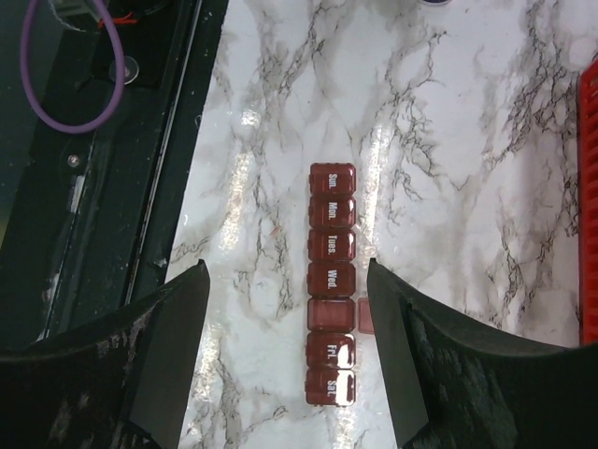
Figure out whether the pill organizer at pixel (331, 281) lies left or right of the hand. right
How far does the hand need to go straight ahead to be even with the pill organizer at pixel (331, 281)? 0.079 meters
